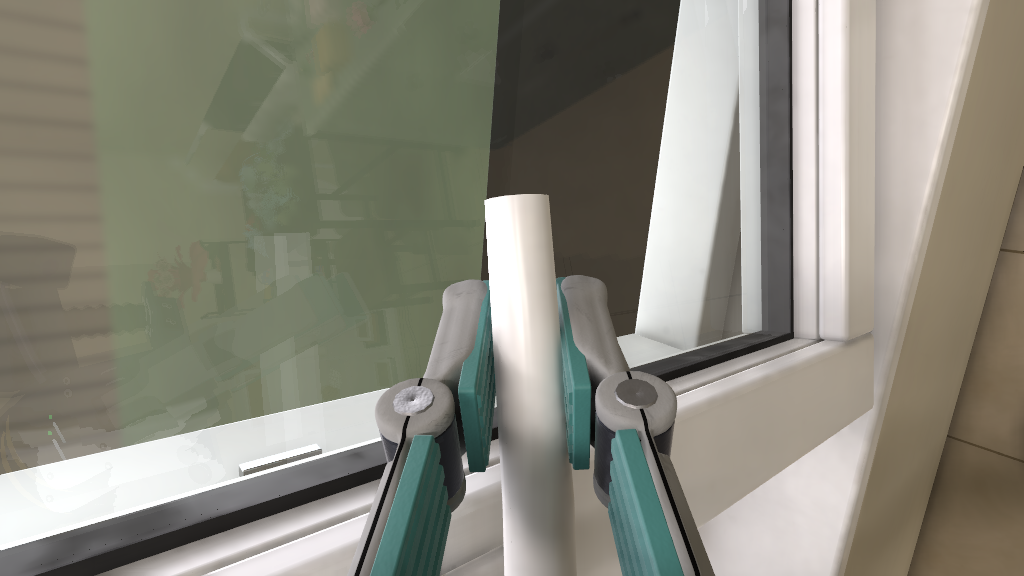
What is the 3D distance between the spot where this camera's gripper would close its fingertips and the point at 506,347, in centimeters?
1.8

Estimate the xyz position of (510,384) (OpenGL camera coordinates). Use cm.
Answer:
(0.0, -2.1, -11.9)

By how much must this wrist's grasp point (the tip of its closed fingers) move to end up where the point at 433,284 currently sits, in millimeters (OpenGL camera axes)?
(-344, 30, -2195)

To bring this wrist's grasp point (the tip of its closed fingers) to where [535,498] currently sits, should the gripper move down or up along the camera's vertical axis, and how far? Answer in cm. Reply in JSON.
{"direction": "down", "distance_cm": 3.1}

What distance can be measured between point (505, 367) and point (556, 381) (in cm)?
1.2

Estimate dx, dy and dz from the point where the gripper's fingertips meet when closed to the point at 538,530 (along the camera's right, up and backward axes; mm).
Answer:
(2, -38, 17)

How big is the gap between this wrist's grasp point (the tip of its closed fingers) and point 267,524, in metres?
0.096

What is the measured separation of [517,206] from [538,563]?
0.079 meters

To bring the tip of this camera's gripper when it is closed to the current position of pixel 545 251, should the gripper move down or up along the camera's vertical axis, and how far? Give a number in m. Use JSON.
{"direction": "up", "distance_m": 0.023}

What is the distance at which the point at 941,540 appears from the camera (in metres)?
1.154

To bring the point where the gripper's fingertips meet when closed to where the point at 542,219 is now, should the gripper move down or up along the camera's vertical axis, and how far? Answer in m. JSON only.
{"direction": "up", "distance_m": 0.030}

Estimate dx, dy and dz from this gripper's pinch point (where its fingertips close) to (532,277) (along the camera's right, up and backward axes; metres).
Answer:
(0.001, 0.018, 0.019)

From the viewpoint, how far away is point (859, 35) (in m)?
0.376

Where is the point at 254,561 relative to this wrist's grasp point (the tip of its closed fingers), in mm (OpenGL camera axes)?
(-70, -56, -3)

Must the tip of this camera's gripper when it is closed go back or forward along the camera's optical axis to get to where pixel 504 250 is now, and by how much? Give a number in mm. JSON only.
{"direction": "back", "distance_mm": 18}

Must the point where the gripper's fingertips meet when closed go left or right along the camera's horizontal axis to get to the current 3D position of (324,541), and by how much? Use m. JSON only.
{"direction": "left", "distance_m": 0.055}

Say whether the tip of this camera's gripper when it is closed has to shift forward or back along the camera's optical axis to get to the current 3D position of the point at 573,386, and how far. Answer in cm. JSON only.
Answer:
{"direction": "back", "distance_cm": 3.1}

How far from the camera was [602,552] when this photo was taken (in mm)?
209

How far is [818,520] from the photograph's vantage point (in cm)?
49.9
